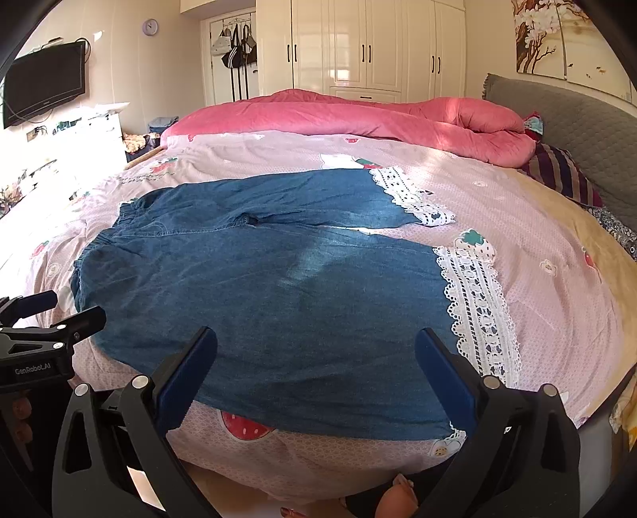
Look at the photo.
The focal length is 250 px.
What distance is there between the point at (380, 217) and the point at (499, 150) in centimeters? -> Straight-line distance, the point at (380, 217) to the point at (499, 150): 83.9 cm.
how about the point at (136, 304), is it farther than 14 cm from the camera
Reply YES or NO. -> YES
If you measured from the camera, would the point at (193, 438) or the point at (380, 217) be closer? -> Comparing the point at (193, 438) and the point at (380, 217), the smaller distance from the camera belongs to the point at (193, 438).
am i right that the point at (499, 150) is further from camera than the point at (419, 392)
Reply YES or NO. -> YES
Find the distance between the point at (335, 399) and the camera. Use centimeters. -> The point at (335, 399) lies at roughly 14.0 cm from the camera.
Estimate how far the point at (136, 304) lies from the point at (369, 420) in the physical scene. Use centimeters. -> Between the point at (369, 420) and the point at (136, 304), the distance is 22.4 cm.
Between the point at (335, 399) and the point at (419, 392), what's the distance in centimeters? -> Taking depth into account, the point at (335, 399) and the point at (419, 392) are 5.8 cm apart.
